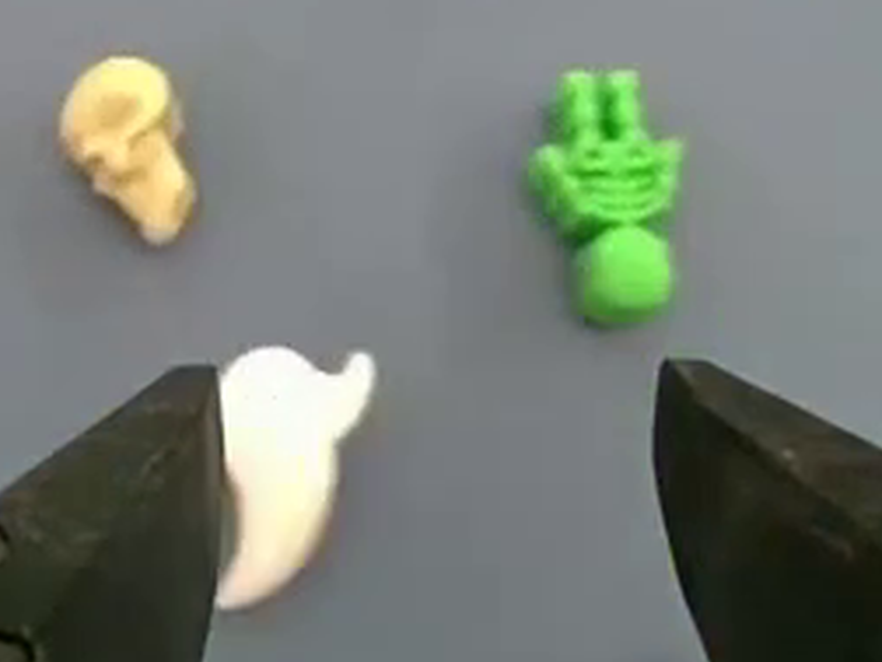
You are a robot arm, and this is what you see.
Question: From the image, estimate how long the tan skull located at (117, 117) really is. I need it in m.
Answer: 0.023 m

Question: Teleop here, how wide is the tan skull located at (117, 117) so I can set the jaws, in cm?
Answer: 1.4 cm

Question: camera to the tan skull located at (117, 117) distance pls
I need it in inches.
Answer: 5.8 in

